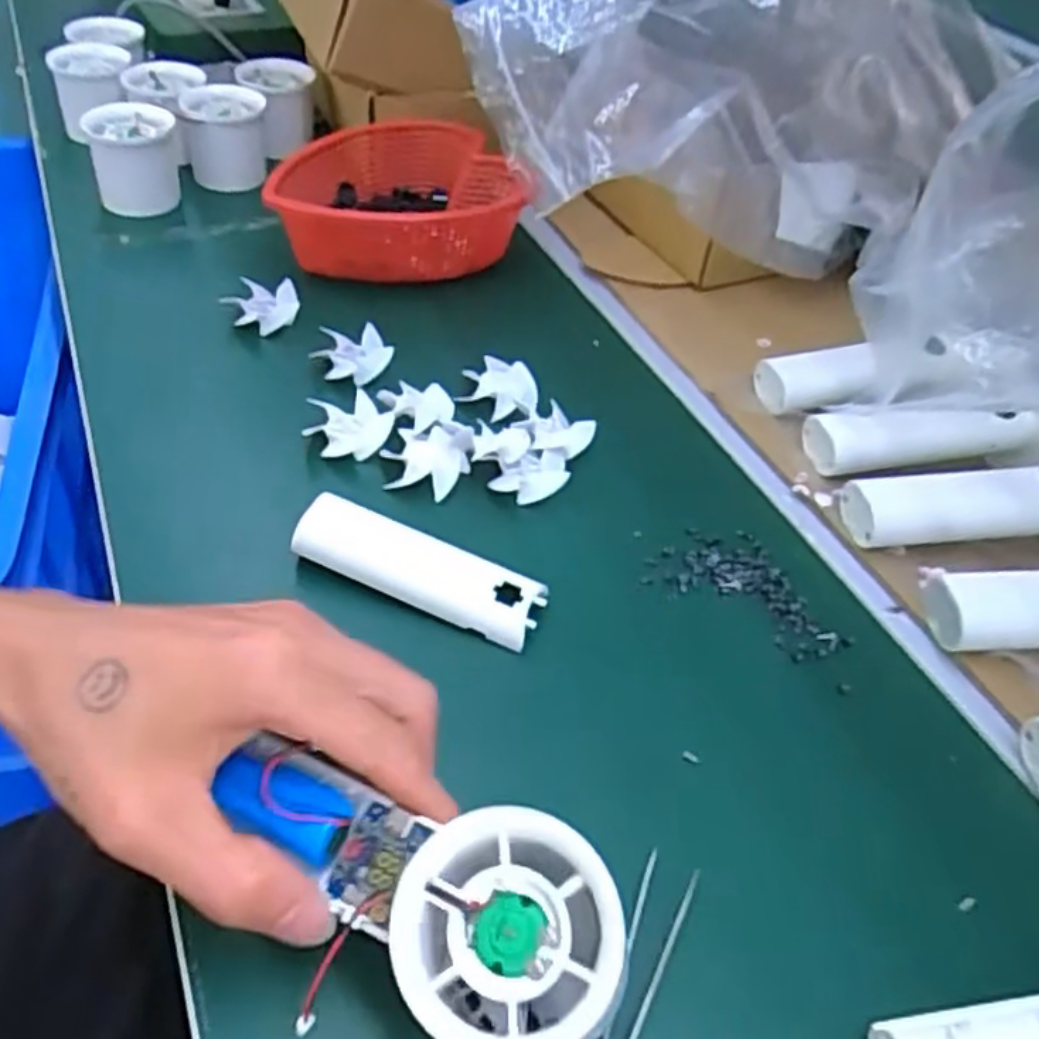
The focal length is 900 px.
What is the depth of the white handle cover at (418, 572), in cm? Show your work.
Opposite edges: (298, 520), (536, 623)
True size ≈ 10.8 cm
Apparent size = sqrt((536 - 298)^2 + (623 - 520)^2) = 259 px
Distance = focal length * true size / apparent size = 900 * 10.8 / 259 = 37.5 cm
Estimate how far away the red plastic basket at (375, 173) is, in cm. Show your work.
Opposite edges: (260, 198), (528, 198)
True size ≈ 16.6 cm
Apparent size = 528 - 260 = 268 px
Distance = focal length * true size / apparent size = 900 * 16.6 / 268 = 55.7 cm
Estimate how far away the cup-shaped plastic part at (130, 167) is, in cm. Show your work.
Opposite edges: (130, 101), (130, 218)
True size ≈ 7.7 cm
Apparent size = 218 - 101 = 117 px
Distance = focal length * true size / apparent size = 900 * 7.7 / 117 = 59.2 cm
